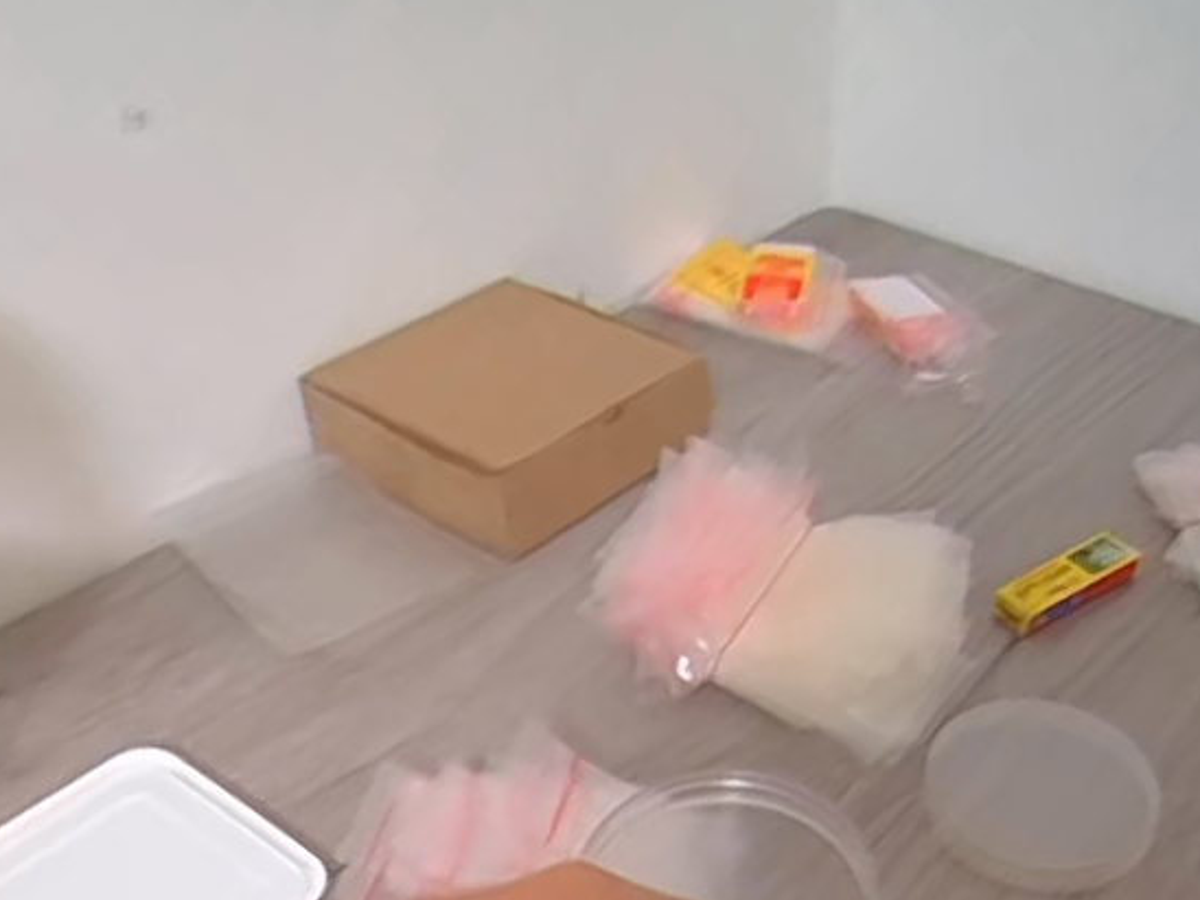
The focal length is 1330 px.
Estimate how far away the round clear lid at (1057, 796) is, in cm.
57.9
